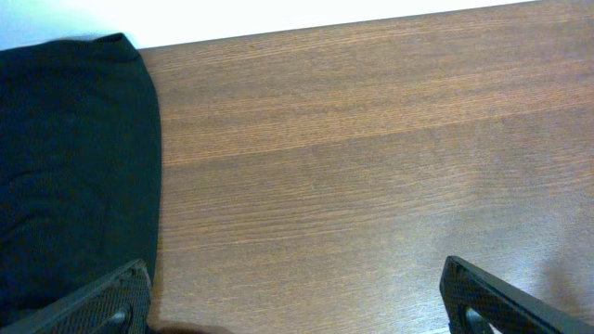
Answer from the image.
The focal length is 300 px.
I need to move sideways to line up with the black garment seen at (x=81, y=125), and the move is 25.1 centimeters to the left.
The black garment is at a depth of 34.5 centimeters.
